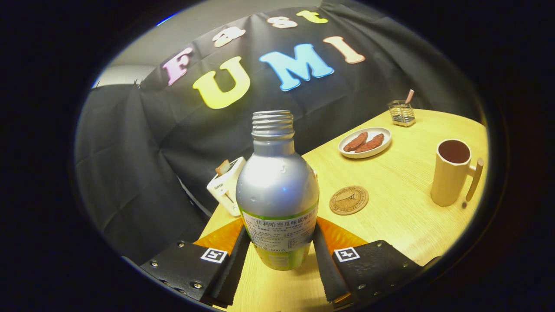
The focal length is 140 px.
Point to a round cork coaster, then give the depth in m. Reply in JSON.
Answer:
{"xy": [348, 200], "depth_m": 0.278}

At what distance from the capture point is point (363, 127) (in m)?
0.602

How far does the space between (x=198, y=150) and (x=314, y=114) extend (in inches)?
25.68

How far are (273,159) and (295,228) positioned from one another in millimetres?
58

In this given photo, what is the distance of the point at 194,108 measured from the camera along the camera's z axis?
61.3cm

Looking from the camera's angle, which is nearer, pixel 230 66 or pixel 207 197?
pixel 230 66

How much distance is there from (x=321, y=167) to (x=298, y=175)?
1.310 ft

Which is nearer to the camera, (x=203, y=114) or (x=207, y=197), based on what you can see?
(x=203, y=114)

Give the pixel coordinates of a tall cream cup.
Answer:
[451,173]

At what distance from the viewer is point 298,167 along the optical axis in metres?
0.091

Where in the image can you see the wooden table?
[403, 225]

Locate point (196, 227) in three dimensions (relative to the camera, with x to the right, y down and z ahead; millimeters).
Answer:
(-504, 446, 641)

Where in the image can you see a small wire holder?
[402, 112]

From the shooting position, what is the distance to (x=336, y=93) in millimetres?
625

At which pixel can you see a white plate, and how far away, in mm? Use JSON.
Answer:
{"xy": [365, 143], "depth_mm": 442}

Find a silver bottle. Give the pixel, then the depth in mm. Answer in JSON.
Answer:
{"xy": [278, 190], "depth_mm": 82}

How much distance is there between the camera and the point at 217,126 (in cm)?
65.3

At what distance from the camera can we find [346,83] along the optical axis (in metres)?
0.605

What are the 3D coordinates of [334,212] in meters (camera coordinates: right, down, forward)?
(0.113, 0.126, 0.272)

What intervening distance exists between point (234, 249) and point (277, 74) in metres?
0.764

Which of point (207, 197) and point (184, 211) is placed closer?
point (184, 211)

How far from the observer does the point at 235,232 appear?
0.104m

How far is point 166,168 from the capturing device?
66.0 centimetres
